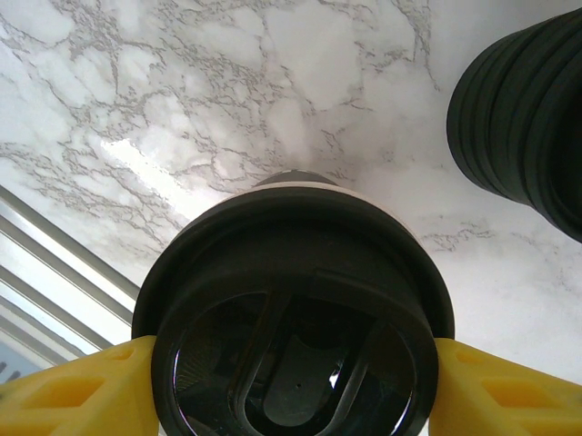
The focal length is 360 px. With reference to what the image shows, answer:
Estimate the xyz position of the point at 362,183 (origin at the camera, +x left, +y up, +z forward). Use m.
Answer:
(-0.042, 0.022, 0.210)

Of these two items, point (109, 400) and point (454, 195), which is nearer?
point (109, 400)

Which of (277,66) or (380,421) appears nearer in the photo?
(380,421)

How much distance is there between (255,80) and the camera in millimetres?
194

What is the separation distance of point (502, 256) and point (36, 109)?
11.36 inches

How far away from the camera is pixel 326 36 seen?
0.615ft

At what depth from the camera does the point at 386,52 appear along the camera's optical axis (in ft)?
0.621

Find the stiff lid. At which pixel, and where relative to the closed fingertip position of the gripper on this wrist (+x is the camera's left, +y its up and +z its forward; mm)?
(296,310), offset (-1, 16, -12)

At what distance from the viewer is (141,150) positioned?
0.206 meters

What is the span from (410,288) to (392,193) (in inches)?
5.07

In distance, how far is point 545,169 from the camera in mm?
124

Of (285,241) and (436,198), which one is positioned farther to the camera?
(436,198)

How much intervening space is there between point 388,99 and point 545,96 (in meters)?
0.085

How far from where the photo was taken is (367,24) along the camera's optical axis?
18.6 cm

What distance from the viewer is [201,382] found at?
8.8 centimetres

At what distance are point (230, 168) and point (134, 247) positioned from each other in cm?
8.0

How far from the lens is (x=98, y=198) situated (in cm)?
21.4

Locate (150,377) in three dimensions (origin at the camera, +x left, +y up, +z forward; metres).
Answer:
(0.033, -0.037, 0.084)
